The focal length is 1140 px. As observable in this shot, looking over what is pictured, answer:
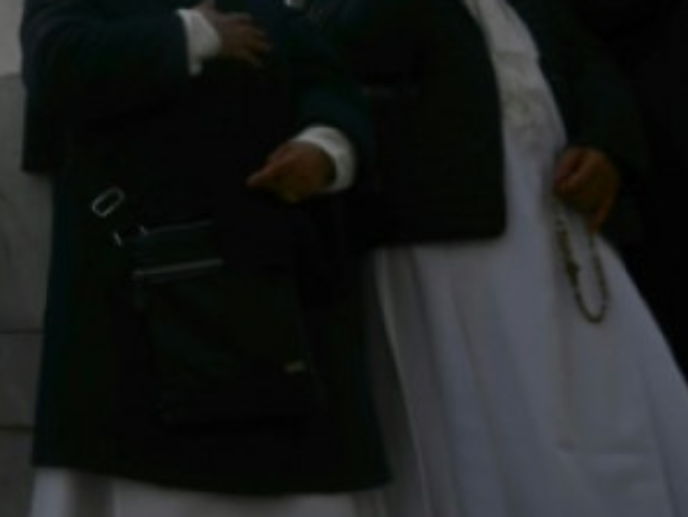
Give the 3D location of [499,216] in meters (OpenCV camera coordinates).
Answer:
(0.32, -0.10, 2.66)

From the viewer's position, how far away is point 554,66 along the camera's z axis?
299cm

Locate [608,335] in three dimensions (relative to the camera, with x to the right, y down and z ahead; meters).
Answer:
(0.54, 0.16, 2.68)

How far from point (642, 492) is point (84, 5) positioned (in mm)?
1538

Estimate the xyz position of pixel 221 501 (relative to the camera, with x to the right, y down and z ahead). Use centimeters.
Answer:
(-24, 47, 224)

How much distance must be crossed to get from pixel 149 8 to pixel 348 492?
1.14 meters

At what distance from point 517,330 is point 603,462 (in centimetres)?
31

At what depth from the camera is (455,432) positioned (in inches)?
104

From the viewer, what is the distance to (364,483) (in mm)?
2302

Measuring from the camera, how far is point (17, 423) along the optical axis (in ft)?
8.98

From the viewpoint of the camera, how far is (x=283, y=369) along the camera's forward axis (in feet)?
7.18

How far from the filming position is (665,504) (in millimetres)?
2582

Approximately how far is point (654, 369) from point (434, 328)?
0.48 metres

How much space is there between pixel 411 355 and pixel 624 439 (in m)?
0.45

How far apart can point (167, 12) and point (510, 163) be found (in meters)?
0.88

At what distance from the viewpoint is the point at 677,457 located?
2.71 m

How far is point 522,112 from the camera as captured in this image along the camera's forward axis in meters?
2.85

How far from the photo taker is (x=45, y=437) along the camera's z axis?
2293 mm
